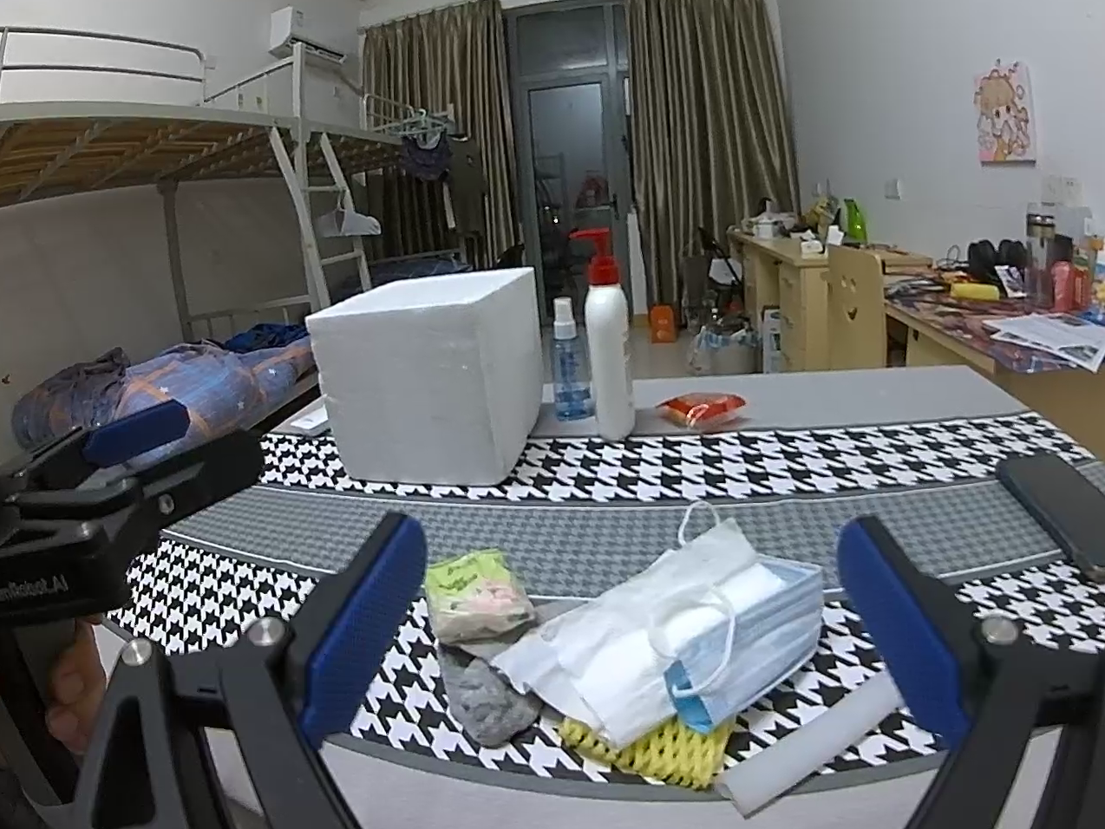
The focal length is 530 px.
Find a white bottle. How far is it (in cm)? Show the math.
Pixel: (608, 314)
Edges: (595, 230), (620, 438)
Apparent size = sqrt((620 - 595)**2 + (438 - 230)**2) = 209 px
Actual size ~ 20.0 cm
Depth = focal length * actual size / apparent size = 530 * 20.0 / 209 = 50.7 cm
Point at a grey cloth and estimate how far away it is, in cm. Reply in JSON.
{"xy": [492, 713], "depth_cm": 20.0}
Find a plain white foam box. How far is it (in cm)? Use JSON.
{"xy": [429, 368], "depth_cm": 40.8}
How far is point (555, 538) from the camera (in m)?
0.365
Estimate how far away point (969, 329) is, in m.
0.809
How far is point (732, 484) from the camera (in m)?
0.420
